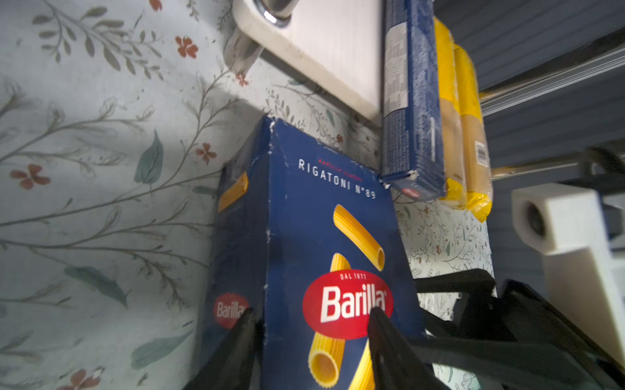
Q: Tell me by how much the surface at <389, 164> is farther from the camera than the surface at <288, 304>.
A: 190 millimetres B: 99 millimetres
A: B
Q: what depth is the surface at <536, 128> at
A: 302 millimetres B: 204 millimetres C: 663 millimetres D: 447 millimetres
A: C
Q: Is the gap between the camera and the surface at <353, 34> smaller than 80 millimetres?
A: No B: Yes
A: A
Q: What's the z-distance of the surface at <208, 128> from the camera?
A: 264 millimetres B: 406 millimetres C: 172 millimetres D: 624 millimetres
A: C
Q: Is it the surface at <448, 174> or the surface at <550, 119> that's closer to the camera?
A: the surface at <550, 119> B: the surface at <448, 174>
A: B
